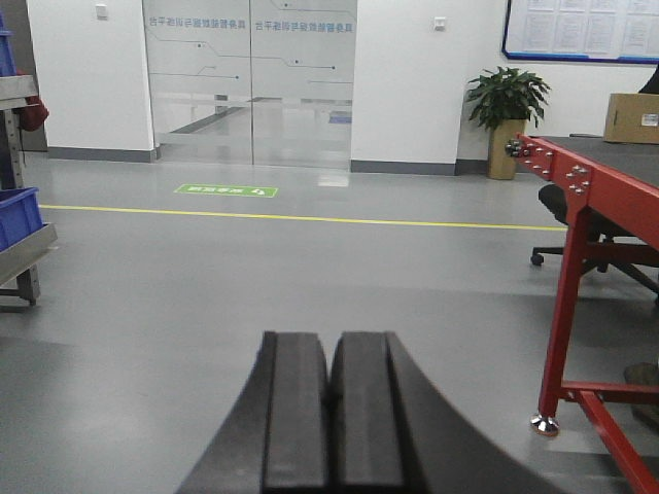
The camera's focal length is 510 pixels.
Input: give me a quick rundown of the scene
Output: Indoor work area with a shiny grey floor, a yellow line running across it and a green floor marking near a glass partition. On the right there's a red-framed table with a cardboard box on top and a black office chair behind it, plus a potted plant by the white wall. A rack with blue bins is partly visible on the left, and the dark gripper fingers are at the bottom centre, not holding anything.
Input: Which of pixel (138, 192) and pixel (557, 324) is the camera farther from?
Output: Pixel (138, 192).
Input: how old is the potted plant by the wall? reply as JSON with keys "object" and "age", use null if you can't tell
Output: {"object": "potted plant", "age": null}
